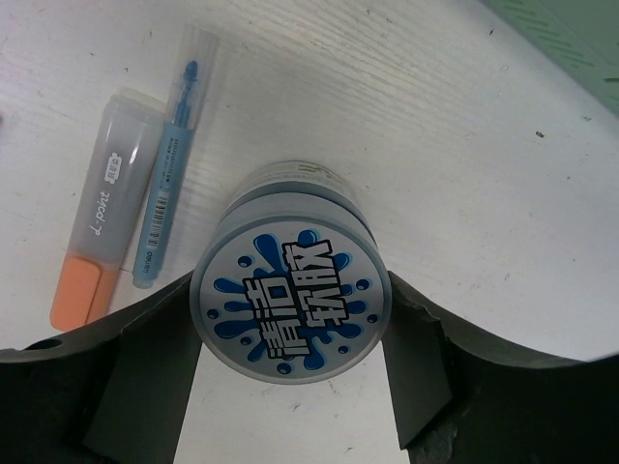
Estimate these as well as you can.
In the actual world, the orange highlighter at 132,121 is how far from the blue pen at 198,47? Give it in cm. 4.1
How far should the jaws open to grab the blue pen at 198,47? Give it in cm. 1.2
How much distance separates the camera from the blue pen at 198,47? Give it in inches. 6.0
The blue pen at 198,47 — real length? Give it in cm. 12.0
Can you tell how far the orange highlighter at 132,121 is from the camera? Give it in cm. 15.9
